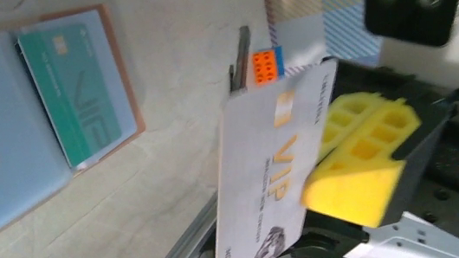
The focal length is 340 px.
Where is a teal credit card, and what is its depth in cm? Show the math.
Position in the image: (59, 55)
Opposite edges: (49, 30), (100, 149)
Apparent size = sqrt((100 - 49)^2 + (149 - 30)^2) = 129 px
Real size: about 8.4 cm
Depth = focal length * real size / apparent size = 340 * 8.4 / 129 = 22.1 cm
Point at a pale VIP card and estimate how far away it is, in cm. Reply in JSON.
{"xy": [272, 125], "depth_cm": 10.1}
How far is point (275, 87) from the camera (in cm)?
9.4
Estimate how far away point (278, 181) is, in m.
0.120
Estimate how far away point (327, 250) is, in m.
0.376
